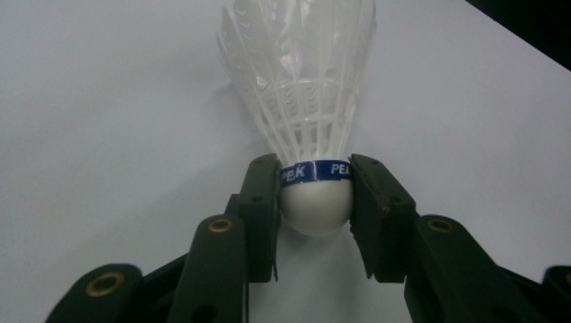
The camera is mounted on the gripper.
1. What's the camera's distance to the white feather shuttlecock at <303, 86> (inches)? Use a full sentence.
The distance between the lens and the white feather shuttlecock at <303, 86> is 3.2 inches.
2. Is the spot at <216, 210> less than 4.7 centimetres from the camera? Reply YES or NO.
NO.
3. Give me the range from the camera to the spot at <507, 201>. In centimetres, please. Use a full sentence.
The z-distance from the camera to the spot at <507, 201> is 14.9 centimetres.
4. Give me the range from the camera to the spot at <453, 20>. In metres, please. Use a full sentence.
The spot at <453, 20> is at a depth of 0.225 metres.
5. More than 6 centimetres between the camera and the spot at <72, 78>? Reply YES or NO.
YES.
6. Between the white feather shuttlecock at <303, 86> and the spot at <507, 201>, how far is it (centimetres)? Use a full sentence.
The vector from the spot at <507, 201> to the white feather shuttlecock at <303, 86> has a length of 13.5 centimetres.
